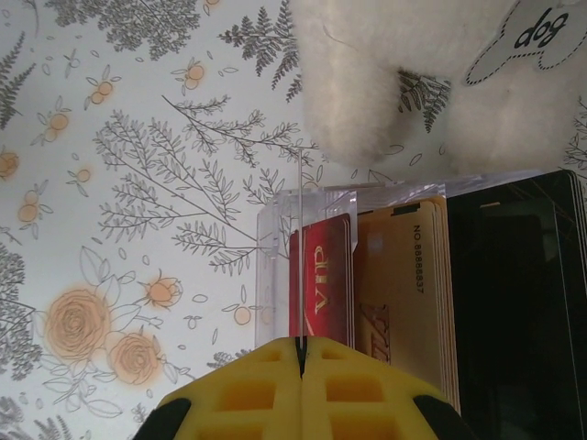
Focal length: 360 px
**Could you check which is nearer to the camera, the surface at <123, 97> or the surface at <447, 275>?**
surface at <447, 275>

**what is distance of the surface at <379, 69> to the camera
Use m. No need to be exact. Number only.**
0.15

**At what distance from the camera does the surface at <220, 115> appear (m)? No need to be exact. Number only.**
0.21

